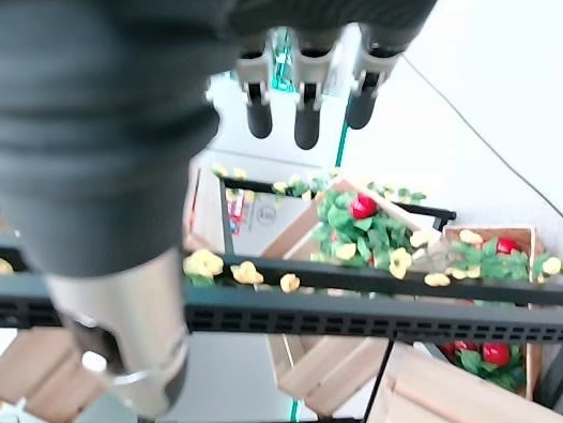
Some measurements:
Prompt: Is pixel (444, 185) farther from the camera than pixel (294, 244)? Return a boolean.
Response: true

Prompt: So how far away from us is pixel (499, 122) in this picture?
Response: 102.5 cm

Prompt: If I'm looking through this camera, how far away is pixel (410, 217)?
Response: 73.2 cm

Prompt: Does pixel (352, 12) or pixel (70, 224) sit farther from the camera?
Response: pixel (352, 12)

